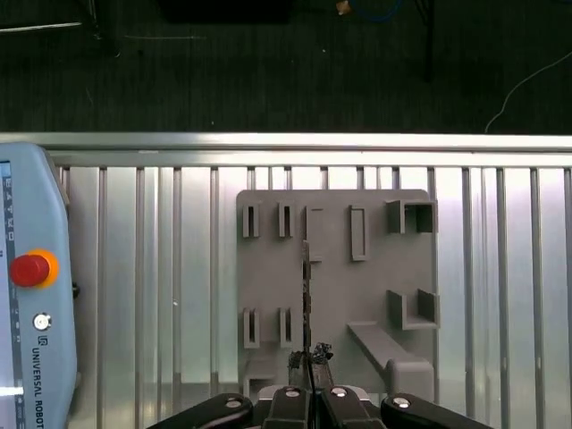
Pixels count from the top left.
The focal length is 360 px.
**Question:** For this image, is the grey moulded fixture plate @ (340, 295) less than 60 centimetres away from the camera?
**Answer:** Yep.

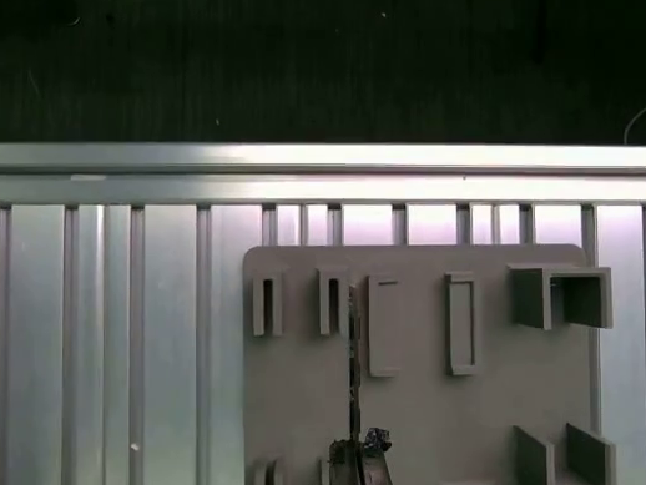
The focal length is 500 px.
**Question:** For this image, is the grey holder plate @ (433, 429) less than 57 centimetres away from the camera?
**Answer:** Yep.

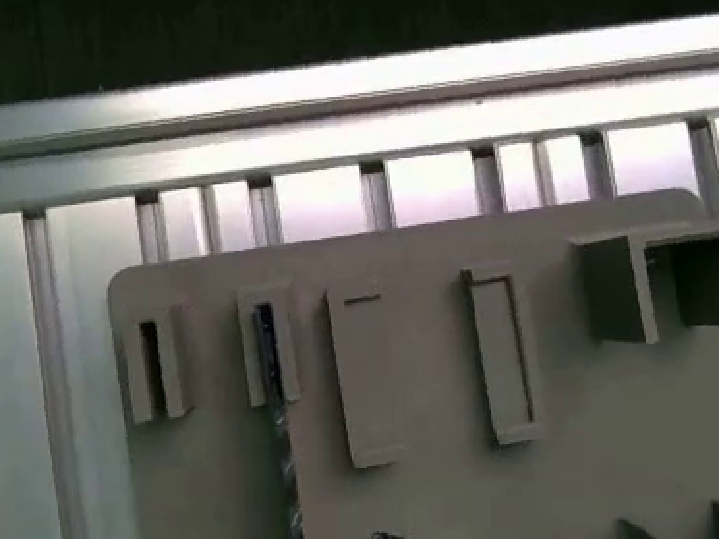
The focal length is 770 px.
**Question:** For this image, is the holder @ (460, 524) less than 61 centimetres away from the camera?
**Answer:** Yep.

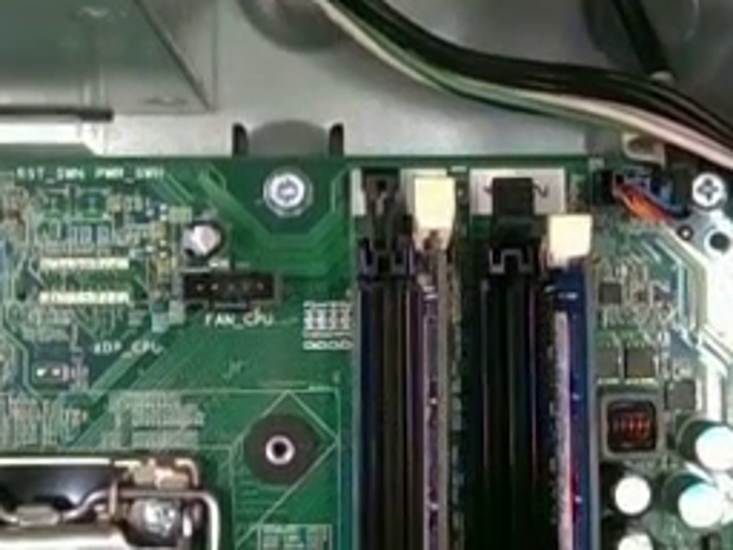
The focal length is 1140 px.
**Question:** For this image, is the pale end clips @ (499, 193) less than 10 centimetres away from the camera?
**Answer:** Nope.

